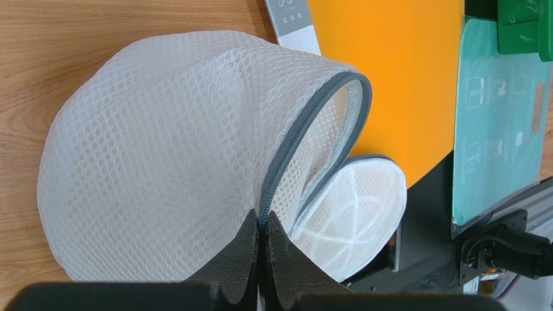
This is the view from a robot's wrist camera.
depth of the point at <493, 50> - 0.465 m
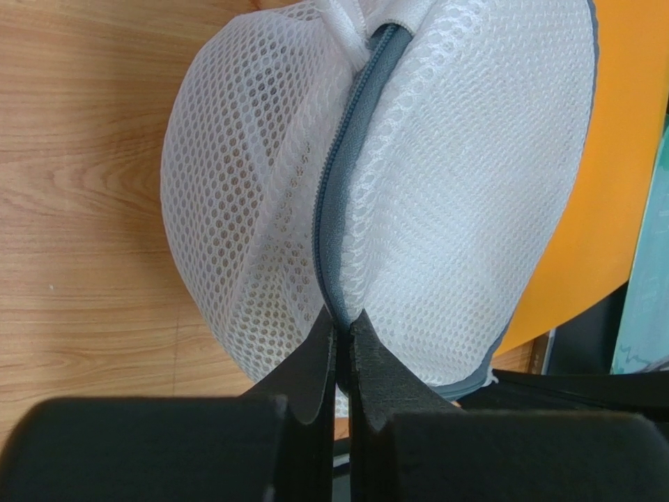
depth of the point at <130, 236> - 0.215 m
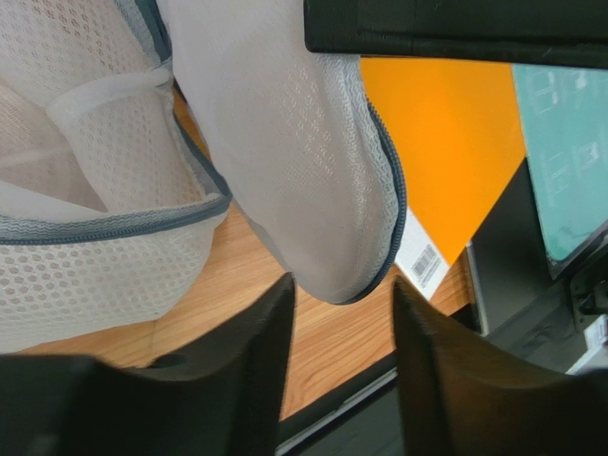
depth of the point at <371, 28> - 0.079 m
